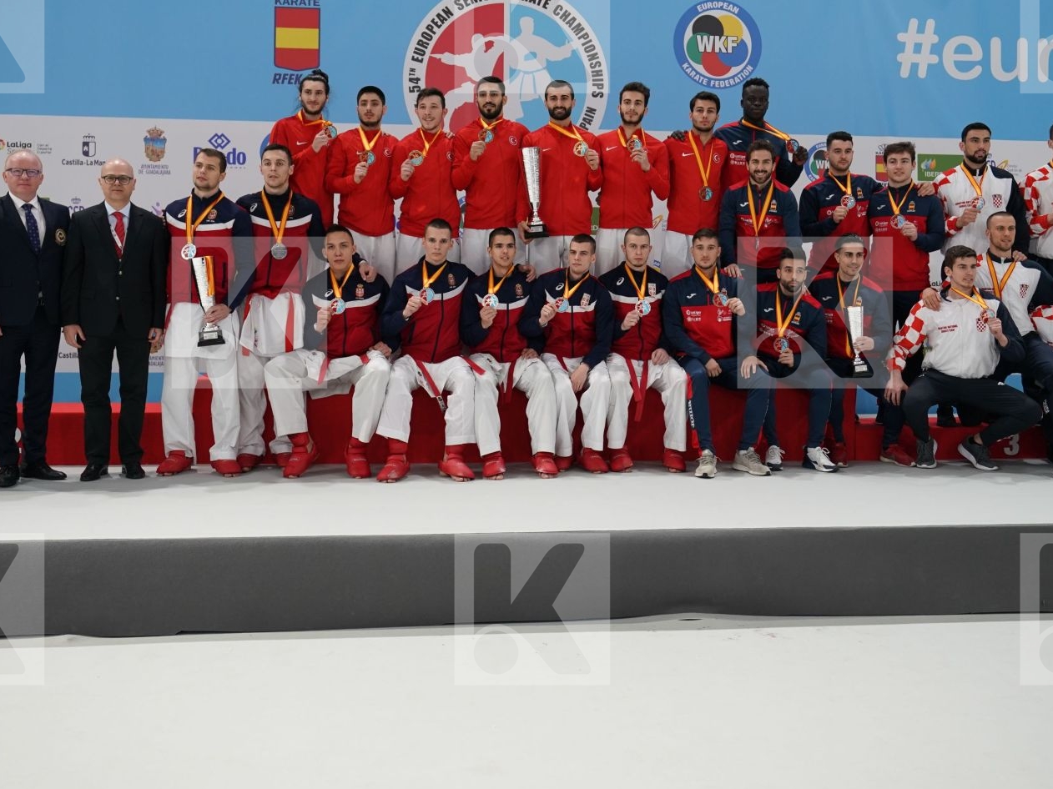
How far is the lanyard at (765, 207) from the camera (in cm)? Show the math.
Edge pixels: (752, 186), (757, 236)
Real span: about 30.9 cm
Apparent span = sqrt((757 - 752)^2 + (236 - 186)^2) = 50 px
Focal length: about 1170 px
Depth = focal length * real span / apparent span = 1170 * 30.9 / 50 = 723.1 cm
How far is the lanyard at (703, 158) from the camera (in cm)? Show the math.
Edge pixels: (693, 126), (708, 199)
Real span: about 45.9 cm
Apparent span = sqrt((708 - 693)^2 + (199 - 126)^2) = 75 px
Depth = focal length * real span / apparent span = 1170 * 45.9 / 75 = 716.0 cm
